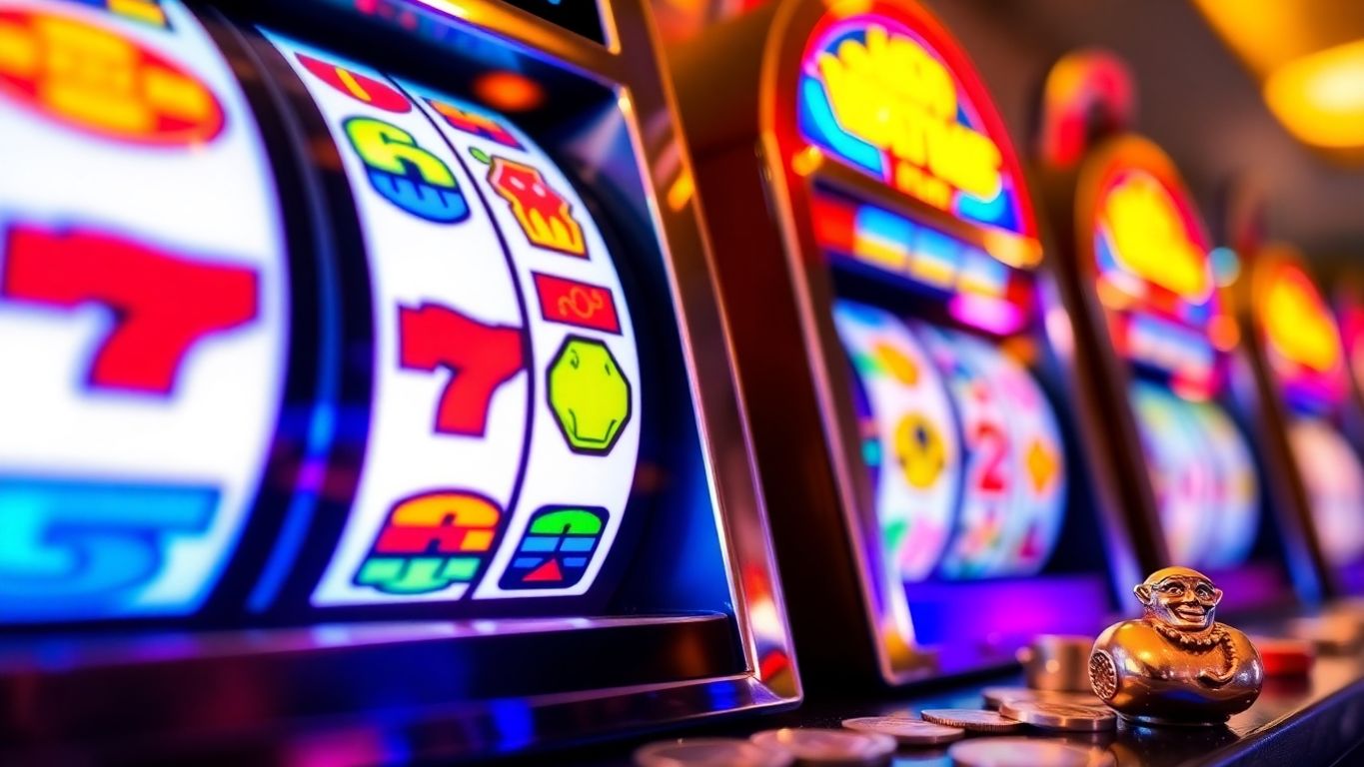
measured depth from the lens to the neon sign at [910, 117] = 93 centimetres
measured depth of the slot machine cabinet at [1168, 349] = 125 centimetres
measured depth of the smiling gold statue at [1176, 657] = 65 centimetres
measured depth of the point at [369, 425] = 59 centimetres
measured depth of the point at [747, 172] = 82 centimetres
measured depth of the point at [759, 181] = 81 centimetres
